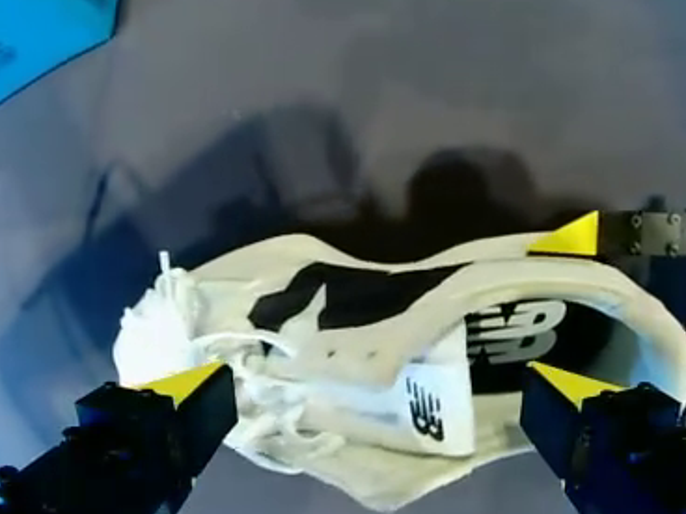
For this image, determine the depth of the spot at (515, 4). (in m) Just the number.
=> 0.186
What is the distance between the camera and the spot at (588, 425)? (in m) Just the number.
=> 0.068
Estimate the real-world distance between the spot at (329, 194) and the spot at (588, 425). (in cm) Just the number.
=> 18.1
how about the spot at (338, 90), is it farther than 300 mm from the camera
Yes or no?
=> no
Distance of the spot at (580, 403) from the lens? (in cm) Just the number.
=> 7.5
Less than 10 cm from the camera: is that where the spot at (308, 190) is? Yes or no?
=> no
